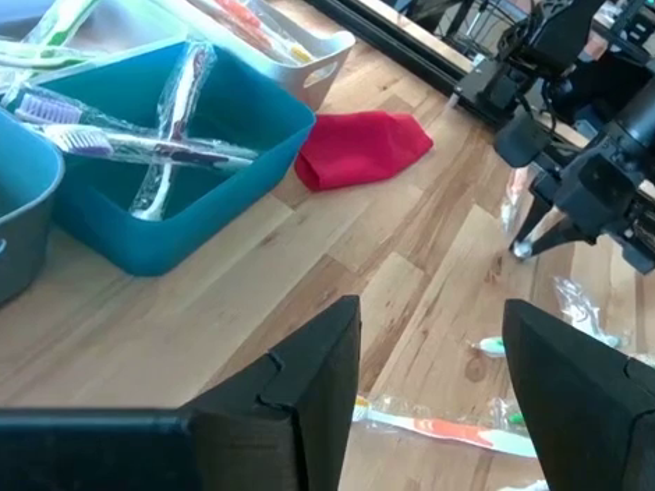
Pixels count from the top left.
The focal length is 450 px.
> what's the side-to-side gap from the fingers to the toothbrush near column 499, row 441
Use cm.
6.9 cm to the right
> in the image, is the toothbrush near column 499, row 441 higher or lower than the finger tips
Lower
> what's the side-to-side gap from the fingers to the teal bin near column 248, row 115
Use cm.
13.4 cm to the left
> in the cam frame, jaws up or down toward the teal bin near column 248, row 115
Up
